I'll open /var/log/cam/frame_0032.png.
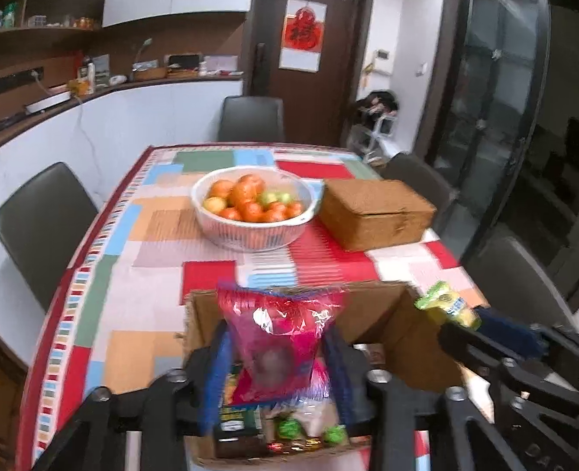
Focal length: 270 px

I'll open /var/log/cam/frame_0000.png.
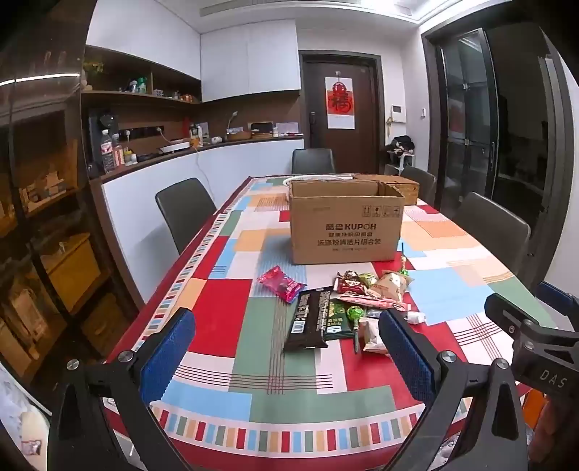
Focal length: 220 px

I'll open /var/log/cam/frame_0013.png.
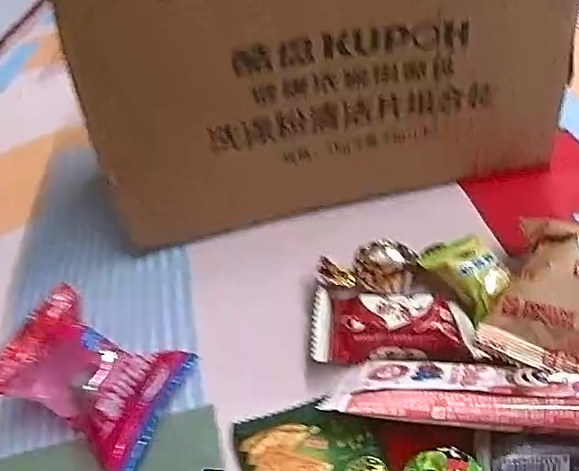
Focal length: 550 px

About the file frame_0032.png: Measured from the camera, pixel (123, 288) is 38.2cm away.
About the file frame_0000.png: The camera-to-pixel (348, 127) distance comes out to 233.7cm.
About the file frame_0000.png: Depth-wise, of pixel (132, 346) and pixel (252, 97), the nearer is pixel (132, 346).
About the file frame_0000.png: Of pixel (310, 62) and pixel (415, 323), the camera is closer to pixel (415, 323).
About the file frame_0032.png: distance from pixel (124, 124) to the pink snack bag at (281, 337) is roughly 200.3cm
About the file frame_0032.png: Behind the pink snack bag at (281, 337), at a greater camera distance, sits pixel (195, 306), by 12.3cm.
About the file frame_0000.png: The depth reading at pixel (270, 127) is 215.5cm.
